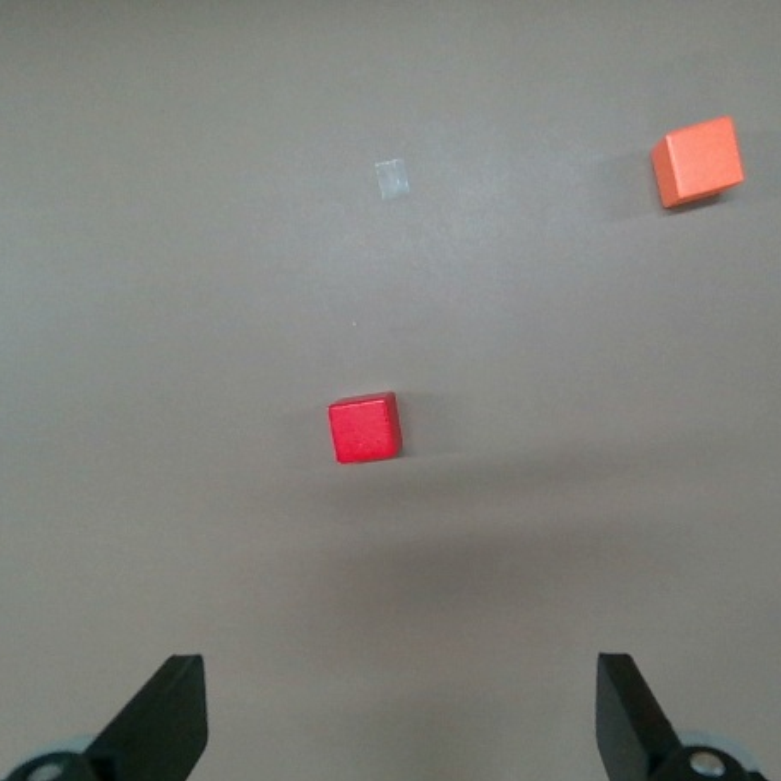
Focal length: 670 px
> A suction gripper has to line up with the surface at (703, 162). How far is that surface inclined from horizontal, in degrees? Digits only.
1
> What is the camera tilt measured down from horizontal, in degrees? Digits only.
80
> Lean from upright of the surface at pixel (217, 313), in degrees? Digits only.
90
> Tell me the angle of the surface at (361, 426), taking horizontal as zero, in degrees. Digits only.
3
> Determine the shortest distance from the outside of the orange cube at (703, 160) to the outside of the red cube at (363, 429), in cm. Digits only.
26.6
